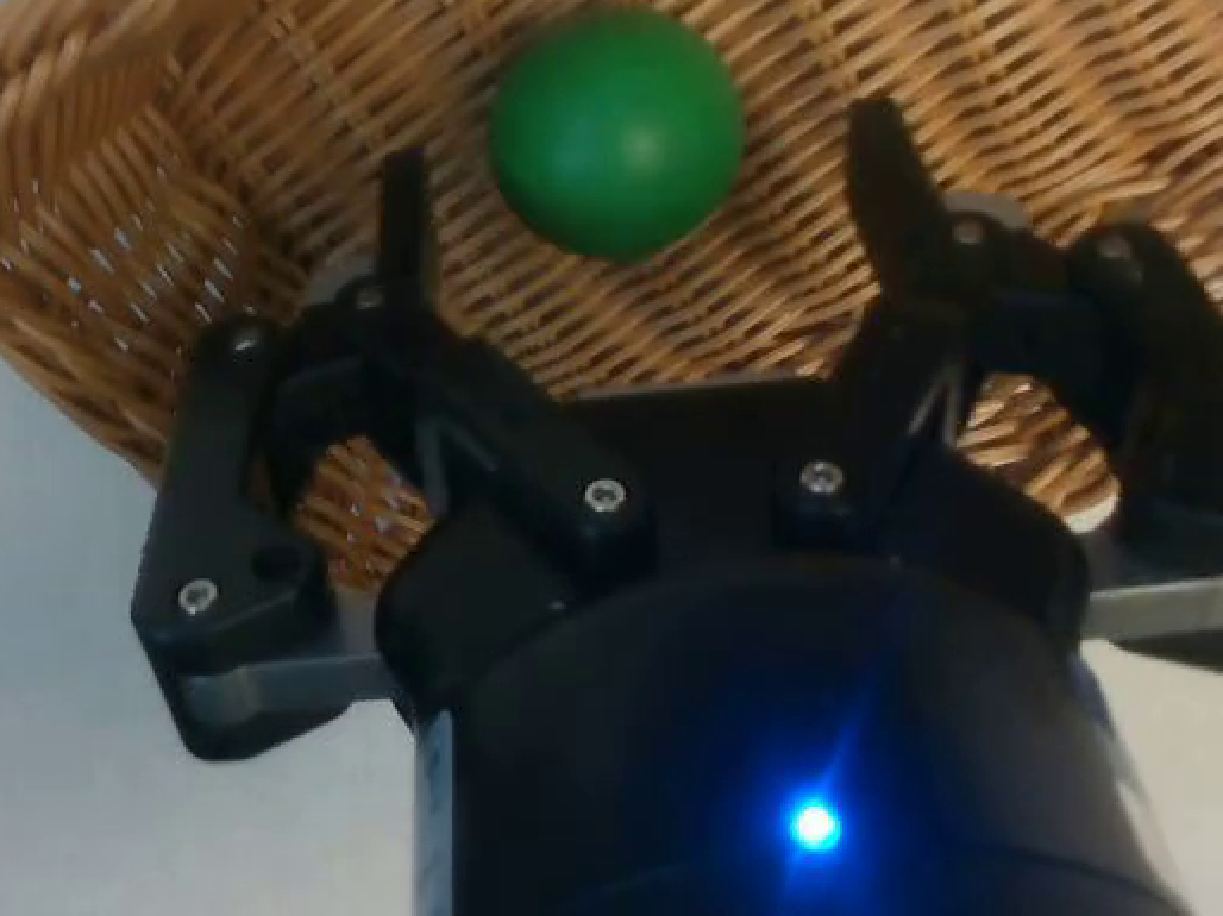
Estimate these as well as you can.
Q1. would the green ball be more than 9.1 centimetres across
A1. nope

